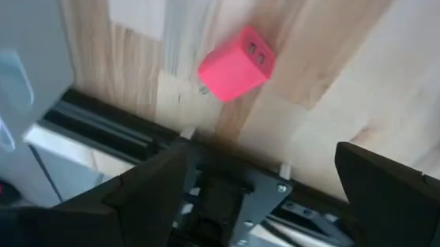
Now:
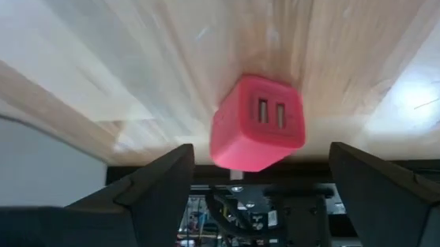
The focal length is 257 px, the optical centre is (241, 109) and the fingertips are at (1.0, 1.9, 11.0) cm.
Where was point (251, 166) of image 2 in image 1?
[227, 87]
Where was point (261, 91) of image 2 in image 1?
[255, 40]
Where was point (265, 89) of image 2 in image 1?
[257, 40]
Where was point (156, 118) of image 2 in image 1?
[162, 41]
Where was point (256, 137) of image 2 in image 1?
[244, 56]
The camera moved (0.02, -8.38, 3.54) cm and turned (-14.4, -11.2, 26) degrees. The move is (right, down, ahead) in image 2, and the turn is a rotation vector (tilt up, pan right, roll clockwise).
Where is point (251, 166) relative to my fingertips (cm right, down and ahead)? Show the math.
Match in image 1: (227, 87)
Lens distortion: small
With the camera's turn undone = (227, 87) rotated by (14.4, 11.2, -26) degrees = (253, 18)
Shift in y = 18 - 166 = -148 px
Pixels from centre = 18 - 109 = -91 px
Depth = (focal length · move down - pixels from centre · move ahead) / shift = (257 · (-8.38) - (-91) · 3.54) / (-148) = (-2153.66 - (-322.14)) / (-148) = -1831.52 / (-148) = 12.4 cm
Right of the camera = (x - centre x) · depth / focal length = (251 - 241) · 12.4 / 257 = 0.5 cm
Down from the camera = (y - centre y) · depth / focal length = (166 - 109) · 12.4 / 257 = 2.8 cm
From the fingertips = (right, down, depth) - fingertips = (0.5, 2.8, 12.4) - (1.0, 1.9, 11.0) = (-0.5, 0.9, 1.4) cm
Between the fingers? maybe
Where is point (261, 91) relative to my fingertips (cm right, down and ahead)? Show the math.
Match in image 1: (255, 40)
Lens distortion: small
With the camera's turn undone = (255, 40) rotated by (14.4, 11.2, -26) degrees = (257, -47)
Shift in y = -47 - 91 = -138 px
Pixels from centre = -47 - 109 = -156 px
Depth = (focal length · move down - pixels from centre · move ahead) / shift = (257 · (-8.38) - (-156) · 3.54) / (-138) = (-2153.66 - (-552.24)) / (-138) = -1601.42 / (-138) = 11.6 cm
Right of the camera = (x - centre x) · depth / focal length = (261 - 241) · 11.6 / 257 = 0.9 cm
Down from the camera = (y - centre y) · depth / focal length = (91 - 109) · 11.6 / 257 = -0.8 cm
From the fingertips = (right, down, depth) - fingertips = (0.9, -0.8, 11.6) - (1.0, 1.9, 11.0) = (-0.1, -2.7, 0.6) cm
Between the fingers? no
